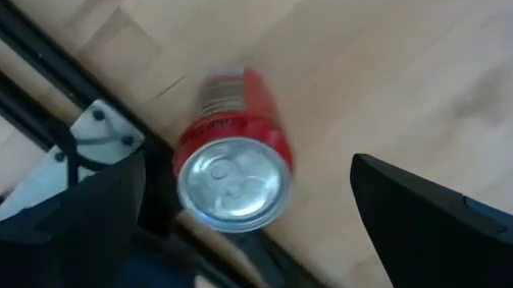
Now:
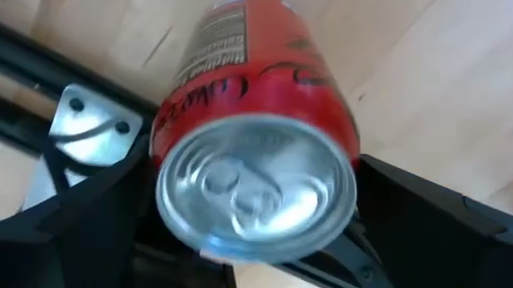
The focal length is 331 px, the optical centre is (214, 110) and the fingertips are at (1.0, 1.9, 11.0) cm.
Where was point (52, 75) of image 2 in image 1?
[85, 90]
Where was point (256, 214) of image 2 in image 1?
[233, 198]
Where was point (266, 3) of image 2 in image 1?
[254, 80]
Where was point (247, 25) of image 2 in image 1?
[243, 92]
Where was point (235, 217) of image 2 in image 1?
[220, 198]
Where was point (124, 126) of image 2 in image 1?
[129, 140]
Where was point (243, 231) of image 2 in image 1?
[222, 209]
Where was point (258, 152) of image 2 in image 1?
[242, 160]
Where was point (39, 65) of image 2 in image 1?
[77, 80]
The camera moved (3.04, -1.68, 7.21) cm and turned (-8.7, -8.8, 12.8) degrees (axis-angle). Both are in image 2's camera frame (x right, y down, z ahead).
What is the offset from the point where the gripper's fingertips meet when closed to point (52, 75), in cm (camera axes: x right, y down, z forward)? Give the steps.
Same point in image 1: (85, 90)
Lens distortion: small
Without the rotation = (85, 90) rotated by (8.7, 8.8, -12.8) degrees = (132, 64)
Disparity in x = 132 - 52 = 80 px
Pixels from centre = 132 - 214 = -82 px
Depth = (focal length * move right - pixels from centre * move ahead) / disparity = (331 * 3.04 - (-82) * 7.21) / 80 = (1006.24 - (-591.22)) / 80 = 1597.46 / 80 = 20.0 cm
Right of the camera = (x - centre x) * depth / focal length = (52 - 214) * 20.0 / 331 = -9.8 cm
Down from the camera = (y - centre y) * depth / focal length = (75 - 110) * 20.0 / 331 = -2.1 cm
From the fingertips = (right, down, depth) - fingertips = (-9.8, -2.1, 20.0) - (1.0, 1.9, 11.0) = (-10.8, -4.0, 9.0) cm
Between the fingers? no
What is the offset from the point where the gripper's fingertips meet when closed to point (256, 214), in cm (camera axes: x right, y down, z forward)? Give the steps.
Same point in image 1: (233, 198)
Lens distortion: small
Without the rotation = (233, 198) rotated by (8.7, 8.8, -12.8) degrees = (297, 136)
Disparity in y = 136 - 214 = -78 px
Pixels from centre = 136 - 110 = 26 px
Depth = (focal length * move down - pixels from centre * move ahead) / disparity = (331 * (-1.68) - 26 * 7.21) / (-78) = (-556.08 - 187.46) / (-78) = -743.54 / (-78) = 9.5 cm
Right of the camera = (x - centre x) * depth / focal length = (256 - 214) * 9.5 / 331 = 1.2 cm
Down from the camera = (y - centre y) * depth / focal length = (214 - 110) * 9.5 / 331 = 3.0 cm
From the fingertips = (right, down, depth) - fingertips = (1.2, 3.0, 9.5) - (1.0, 1.9, 11.0) = (0.2, 1.1, -1.5) cm
Between the fingers? yes
